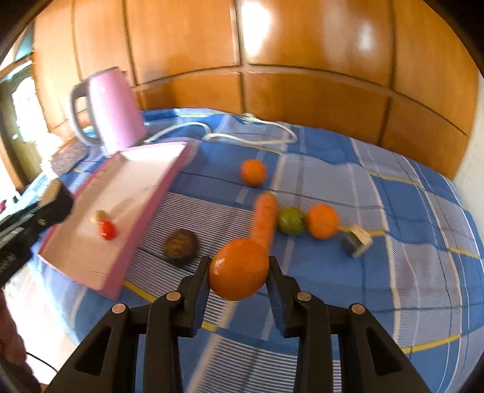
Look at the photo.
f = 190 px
greater camera distance (the orange at (239,267), the carrot): the carrot
the orange at (239,267)_width: 31 millimetres
depth to the green tomato: 196 millimetres
